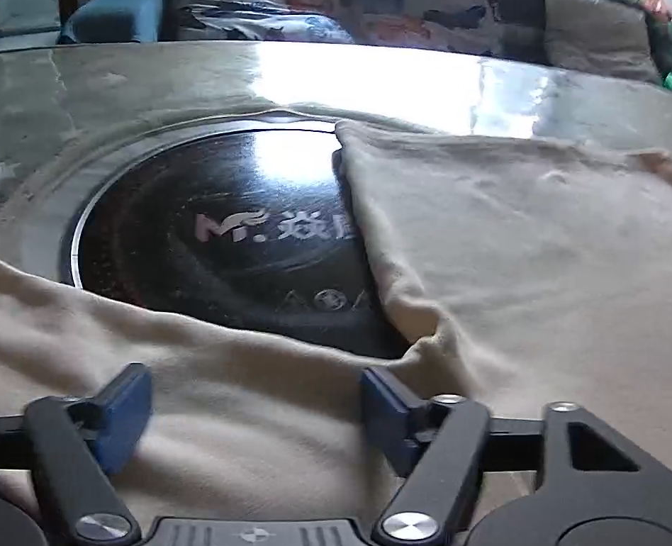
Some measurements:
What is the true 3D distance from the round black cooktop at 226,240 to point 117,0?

~133.5 centimeters.

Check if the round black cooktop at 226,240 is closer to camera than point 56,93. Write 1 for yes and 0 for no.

1

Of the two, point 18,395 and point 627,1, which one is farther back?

Point 627,1.

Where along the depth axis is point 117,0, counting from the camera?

~121.7 centimeters.

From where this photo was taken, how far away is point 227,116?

~34.2 centimeters.

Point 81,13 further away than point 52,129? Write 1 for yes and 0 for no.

1

